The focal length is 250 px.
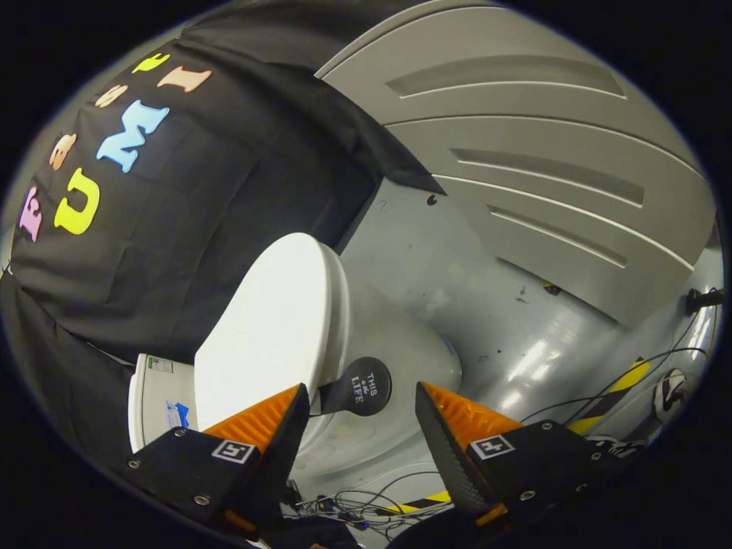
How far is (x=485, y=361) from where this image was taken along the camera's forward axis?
47.7 cm

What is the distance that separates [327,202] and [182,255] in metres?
0.683

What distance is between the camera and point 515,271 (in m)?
0.516

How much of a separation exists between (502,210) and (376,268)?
556 mm

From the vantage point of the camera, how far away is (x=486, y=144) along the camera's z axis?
7.50 inches

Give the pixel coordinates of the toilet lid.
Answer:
(270, 328)

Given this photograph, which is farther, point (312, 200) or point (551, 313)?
point (312, 200)

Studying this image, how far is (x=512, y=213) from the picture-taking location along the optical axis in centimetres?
29.0

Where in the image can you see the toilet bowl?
[403, 366]

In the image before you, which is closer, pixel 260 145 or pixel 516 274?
pixel 516 274

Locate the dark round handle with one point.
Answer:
(361,385)

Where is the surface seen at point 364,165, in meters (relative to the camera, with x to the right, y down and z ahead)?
(-0.005, -0.597, 1.095)

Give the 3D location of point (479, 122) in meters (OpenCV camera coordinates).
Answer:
(0.099, -0.154, 0.163)

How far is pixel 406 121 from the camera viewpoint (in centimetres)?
23.5

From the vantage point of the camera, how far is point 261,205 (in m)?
0.928

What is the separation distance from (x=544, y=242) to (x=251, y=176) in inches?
39.51

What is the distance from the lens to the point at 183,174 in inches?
28.36

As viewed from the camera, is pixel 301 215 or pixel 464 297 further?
pixel 301 215

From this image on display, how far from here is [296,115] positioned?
0.851 metres

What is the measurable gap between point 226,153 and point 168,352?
3.446 feet

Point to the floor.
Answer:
[518, 335]
